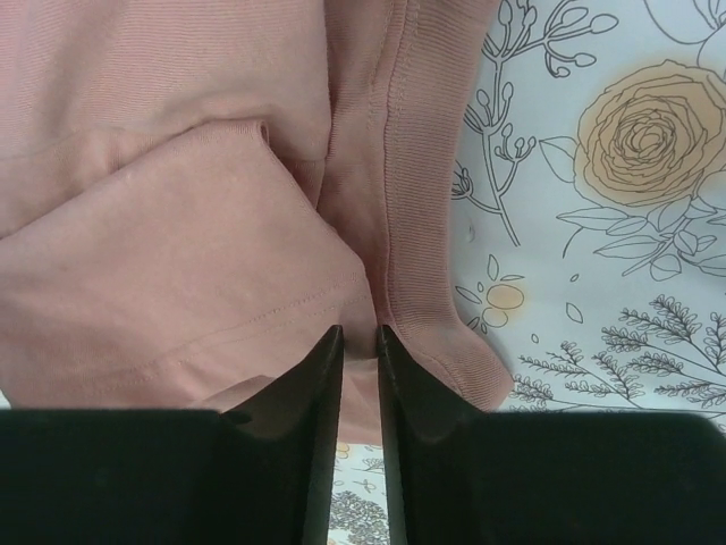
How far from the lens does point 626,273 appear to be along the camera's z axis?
0.467ft

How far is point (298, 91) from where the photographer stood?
114 mm

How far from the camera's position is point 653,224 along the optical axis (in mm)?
132

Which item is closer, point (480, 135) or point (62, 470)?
point (62, 470)

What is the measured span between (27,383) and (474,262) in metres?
0.195

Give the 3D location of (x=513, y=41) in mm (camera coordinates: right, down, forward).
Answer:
(39, -61, 115)

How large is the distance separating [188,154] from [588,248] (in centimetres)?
12.7

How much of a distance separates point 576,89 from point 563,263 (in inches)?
2.16

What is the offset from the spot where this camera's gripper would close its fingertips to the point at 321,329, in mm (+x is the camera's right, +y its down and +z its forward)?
(-14, 0, 12)

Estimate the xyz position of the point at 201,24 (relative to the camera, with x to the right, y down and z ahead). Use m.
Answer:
(-0.038, -0.059, 0.102)

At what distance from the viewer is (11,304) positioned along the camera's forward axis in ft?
0.616

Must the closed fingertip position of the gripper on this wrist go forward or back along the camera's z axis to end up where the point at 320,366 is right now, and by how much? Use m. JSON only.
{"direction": "back", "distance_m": 0.045}

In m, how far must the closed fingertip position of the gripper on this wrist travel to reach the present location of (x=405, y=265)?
0.029

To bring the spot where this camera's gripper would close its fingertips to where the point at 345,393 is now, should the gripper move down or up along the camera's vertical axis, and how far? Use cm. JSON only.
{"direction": "down", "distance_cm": 3.0}

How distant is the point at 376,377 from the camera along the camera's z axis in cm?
17.7

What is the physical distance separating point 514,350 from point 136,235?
0.147 meters

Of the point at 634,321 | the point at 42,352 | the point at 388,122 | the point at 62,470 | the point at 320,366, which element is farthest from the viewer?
the point at 42,352

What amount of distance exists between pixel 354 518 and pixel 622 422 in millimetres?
284

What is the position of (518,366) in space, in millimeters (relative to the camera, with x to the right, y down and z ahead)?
(61, 35, 175)

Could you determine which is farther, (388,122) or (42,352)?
(42,352)

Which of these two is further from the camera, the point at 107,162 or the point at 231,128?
the point at 107,162

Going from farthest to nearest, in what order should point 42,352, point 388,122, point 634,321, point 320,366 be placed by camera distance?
point 42,352 > point 634,321 > point 388,122 > point 320,366

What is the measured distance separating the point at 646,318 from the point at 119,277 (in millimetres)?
195

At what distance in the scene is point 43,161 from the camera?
157mm

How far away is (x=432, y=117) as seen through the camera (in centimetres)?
12.4

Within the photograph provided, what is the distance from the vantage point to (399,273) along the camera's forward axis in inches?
6.14

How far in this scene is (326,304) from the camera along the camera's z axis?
0.156m
